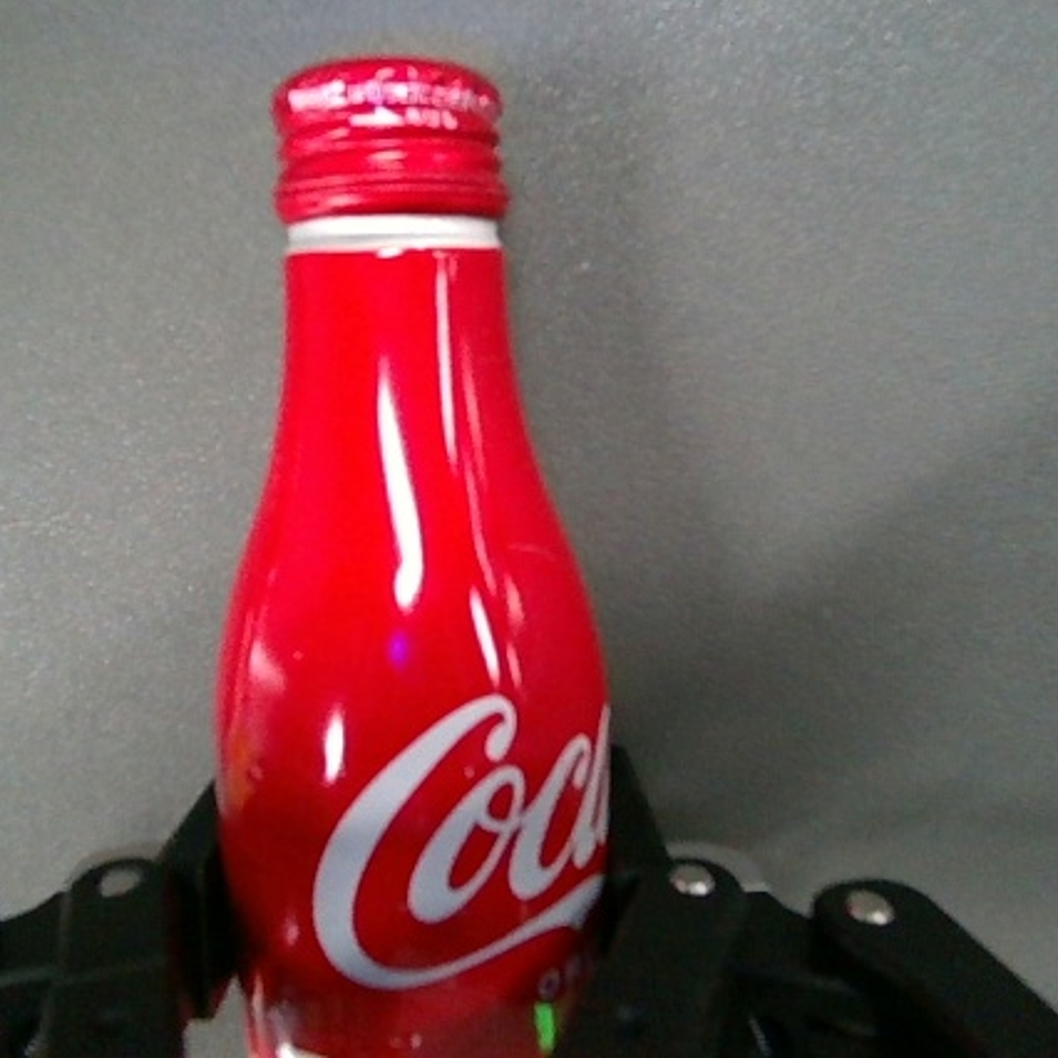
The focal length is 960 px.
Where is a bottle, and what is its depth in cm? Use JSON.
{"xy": [413, 711], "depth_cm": 10.2}
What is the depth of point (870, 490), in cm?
14.1
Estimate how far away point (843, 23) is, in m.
0.132
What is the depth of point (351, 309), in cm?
10.5
